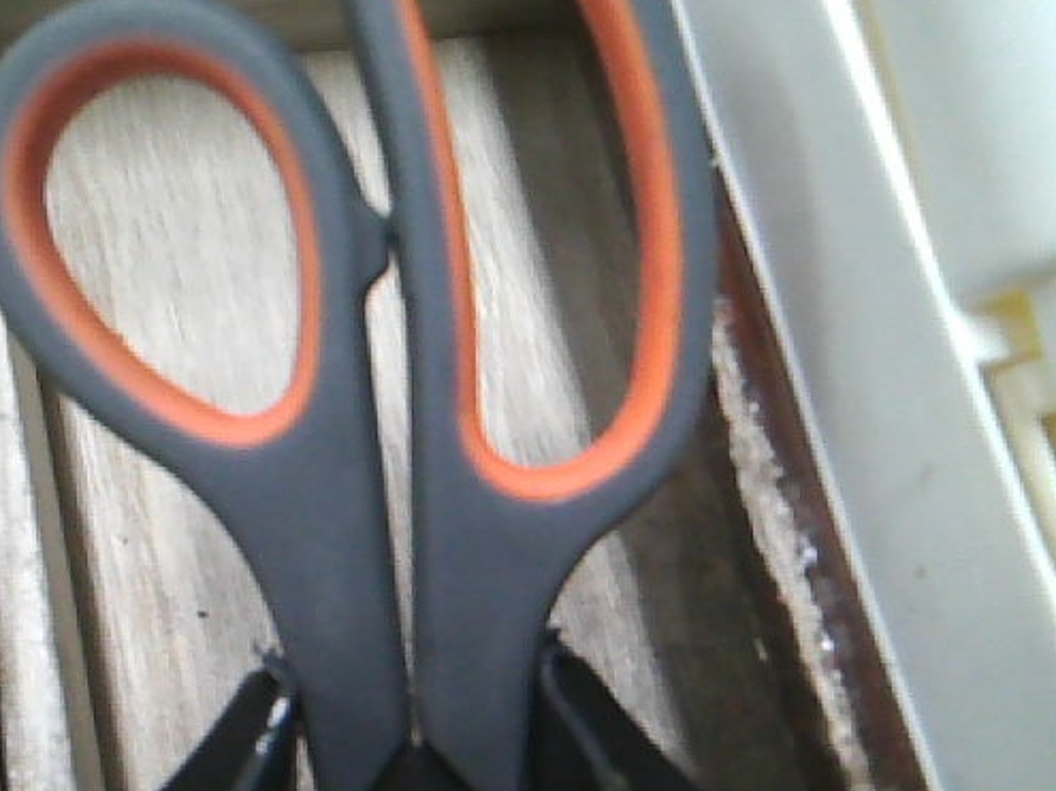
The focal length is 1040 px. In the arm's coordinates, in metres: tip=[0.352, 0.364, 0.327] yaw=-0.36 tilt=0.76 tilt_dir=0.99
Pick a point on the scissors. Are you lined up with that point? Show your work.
Scissors: at (342, 589)
Going straight down, the gripper lands at: (415, 743)
Error right in the picture ≈ -0.011 m
Error up in the picture ≈ 0.013 m
Picture right, in the arm's axes = (cos(yaw), sin(yaw)) = (cos(-0.36), sin(-0.36)) = (0.936, -0.352)
Picture up, in the arm's axes = (-sin(yaw), cos(yaw)) = (0.352, 0.936)
Move = error right × picture right + error up × picture up = -0.011 × (0.936, -0.352) + 0.013 × (0.352, 0.936) = (-0.006, 0.016) m
Goal = tip + move = (0.352, 0.364) + (-0.006, 0.016) = (0.346, 0.380) m
Length of the move = √((-0.006)² + 0.016²) = 0.017 m
Lined up (within 0.02 m)? 0.017 < 0.02, so yes
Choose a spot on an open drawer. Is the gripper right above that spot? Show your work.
Open drawer: at (178, 250)
Going straight down, the gripper lands at: (415, 743)
Error right in the picture ≈ -0.031 m
Error up in the picture ≈ 0.109 m
Picture right, in the arm's axes = (cos(yaw), sin(yaw)) = (cos(-0.36), sin(-0.36)) = (0.936, -0.352)
Picture up, in the arm's axes = (-sin(yaw), cos(yaw)) = (0.352, 0.936)
Move = error right × picture right + error up × picture up = -0.031 × (0.936, -0.352) + 0.109 × (0.352, 0.936) = (0.009, 0.113) m
Goal = tip + move = (0.352, 0.364) + (0.009, 0.113) = (0.361, 0.477) m
Length of the move = √(0.009² + 0.113²) = 0.113 m
Lined up (within 0.02 m)? 0.113 ≥ 0.02, so no
